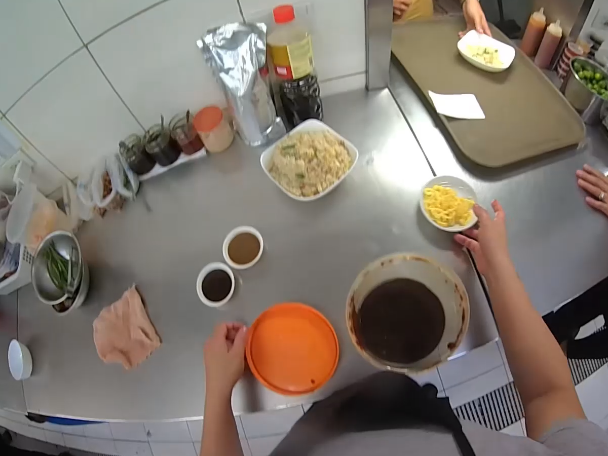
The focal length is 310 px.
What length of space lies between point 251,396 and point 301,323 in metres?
0.166

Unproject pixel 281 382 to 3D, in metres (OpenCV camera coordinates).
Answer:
(-0.044, 0.246, 0.457)

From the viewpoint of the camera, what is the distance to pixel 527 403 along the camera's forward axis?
269 millimetres

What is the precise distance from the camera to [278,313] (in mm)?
479

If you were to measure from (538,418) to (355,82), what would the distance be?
28.59 inches

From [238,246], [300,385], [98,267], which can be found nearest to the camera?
[300,385]

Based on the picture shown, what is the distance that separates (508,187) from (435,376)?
1.057 metres

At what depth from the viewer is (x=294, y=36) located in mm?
490

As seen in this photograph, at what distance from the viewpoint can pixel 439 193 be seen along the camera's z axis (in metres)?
0.512

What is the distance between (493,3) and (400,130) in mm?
1708

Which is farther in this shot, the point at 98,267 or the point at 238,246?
the point at 98,267

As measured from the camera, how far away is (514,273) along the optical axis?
1.147ft

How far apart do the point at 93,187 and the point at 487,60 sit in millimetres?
1062

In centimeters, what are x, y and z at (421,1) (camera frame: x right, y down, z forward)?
(34.9, -75.1, 77.3)

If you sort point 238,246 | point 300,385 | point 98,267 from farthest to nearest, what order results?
point 98,267, point 238,246, point 300,385

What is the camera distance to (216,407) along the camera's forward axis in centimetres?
36.2

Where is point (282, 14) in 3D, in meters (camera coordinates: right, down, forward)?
(-0.051, -0.348, 0.426)

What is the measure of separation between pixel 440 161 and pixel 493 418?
1.212 metres

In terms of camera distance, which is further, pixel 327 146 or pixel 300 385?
pixel 327 146

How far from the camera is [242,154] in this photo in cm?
66.2

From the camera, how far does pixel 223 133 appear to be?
63.2 cm

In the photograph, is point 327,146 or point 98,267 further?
point 98,267

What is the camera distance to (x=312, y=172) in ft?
1.708
